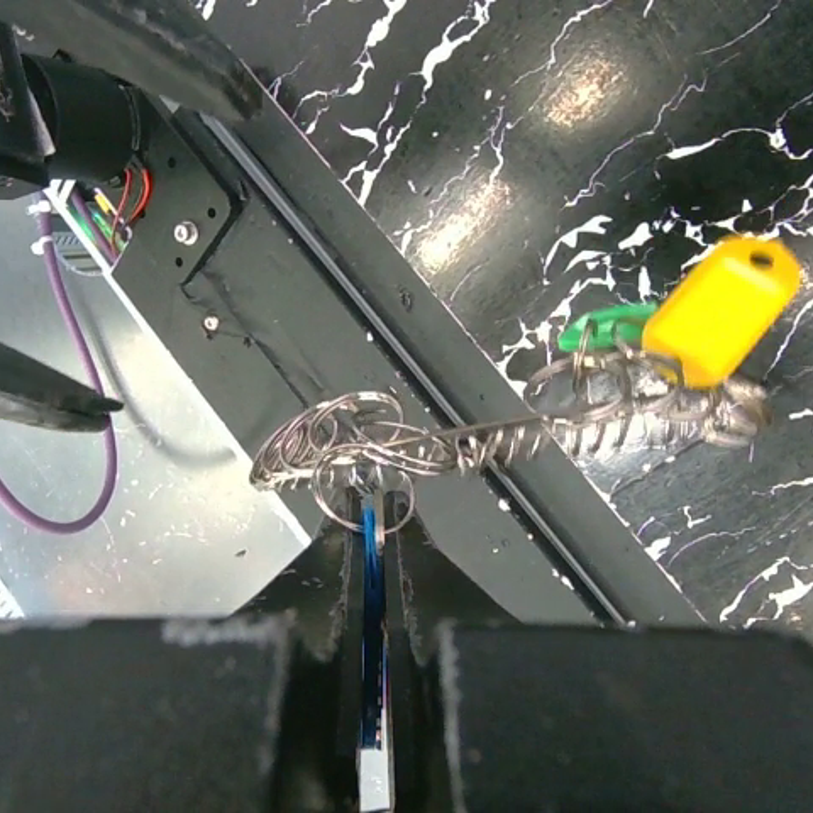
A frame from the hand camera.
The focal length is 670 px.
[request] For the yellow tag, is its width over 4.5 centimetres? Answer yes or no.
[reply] No.
